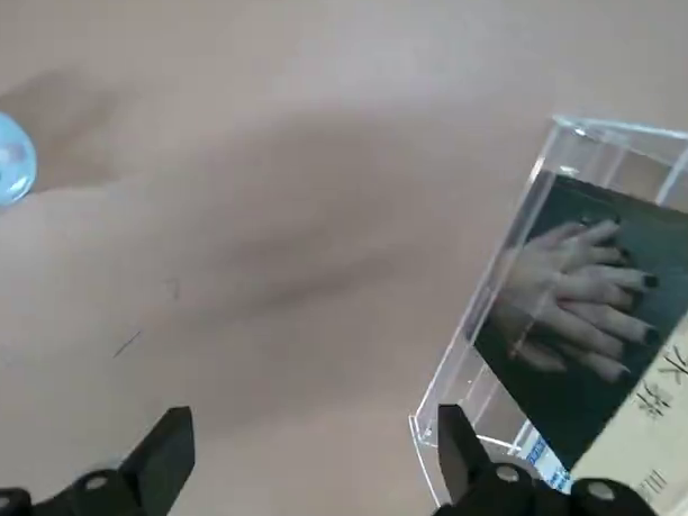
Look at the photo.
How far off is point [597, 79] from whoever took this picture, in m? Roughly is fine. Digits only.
0.34
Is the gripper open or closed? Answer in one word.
Open
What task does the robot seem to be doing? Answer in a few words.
Possibly handling a book and clear box
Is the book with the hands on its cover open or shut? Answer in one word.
Shut
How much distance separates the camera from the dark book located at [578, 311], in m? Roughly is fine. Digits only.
0.29
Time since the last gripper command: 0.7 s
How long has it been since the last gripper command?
It has been 0.7 s since the last gripper command.
